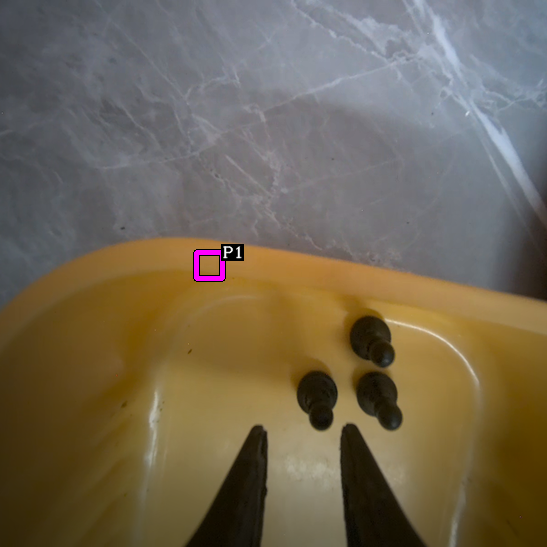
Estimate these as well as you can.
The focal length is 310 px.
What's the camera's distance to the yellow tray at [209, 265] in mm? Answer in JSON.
{"estimate_mm": 57}

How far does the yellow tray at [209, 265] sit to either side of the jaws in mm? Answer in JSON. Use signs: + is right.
{"right_mm": -17}

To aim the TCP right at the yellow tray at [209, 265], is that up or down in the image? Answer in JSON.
{"estimate": "up"}

